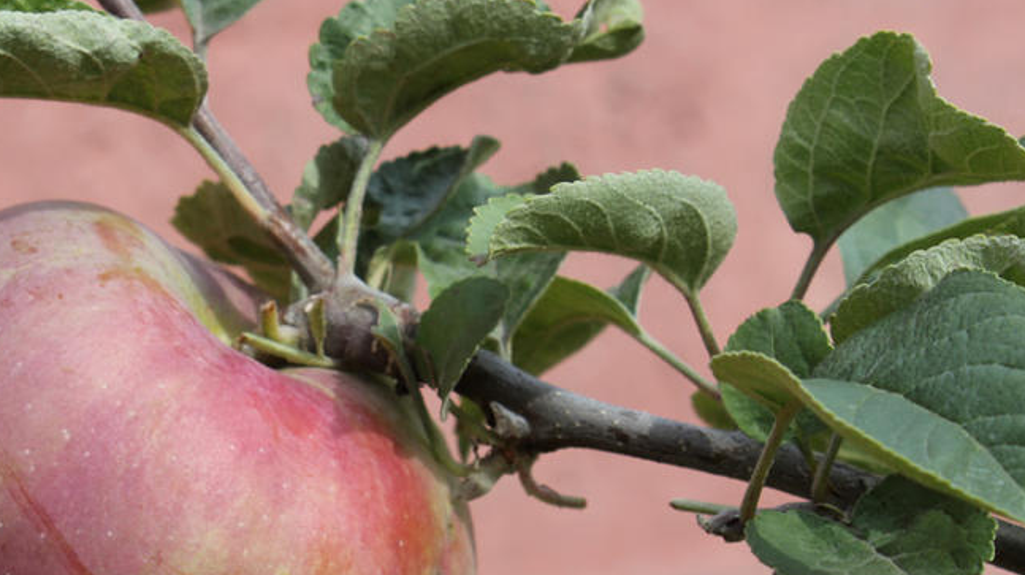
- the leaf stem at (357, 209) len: 0.018 m
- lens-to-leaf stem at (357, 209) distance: 0.345 m
